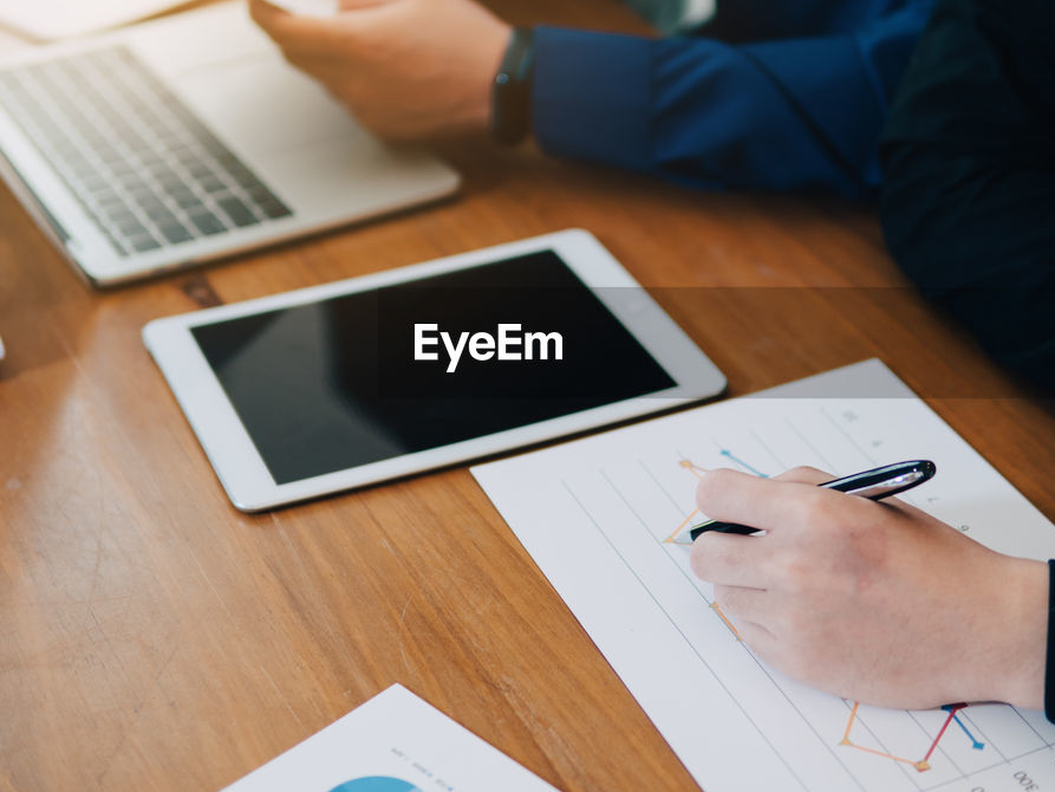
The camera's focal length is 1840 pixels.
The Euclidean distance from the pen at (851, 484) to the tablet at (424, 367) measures twenty-three centimetres.
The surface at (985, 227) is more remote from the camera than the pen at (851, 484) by eighteen centimetres.
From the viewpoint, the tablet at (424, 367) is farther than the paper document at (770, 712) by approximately sixteen centimetres.
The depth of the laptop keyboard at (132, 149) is one hundred three centimetres.
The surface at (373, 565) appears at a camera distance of seventy-seven centimetres.
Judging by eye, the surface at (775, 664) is seventy-three centimetres from the camera.
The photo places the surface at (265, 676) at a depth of seventy-two centimetres.
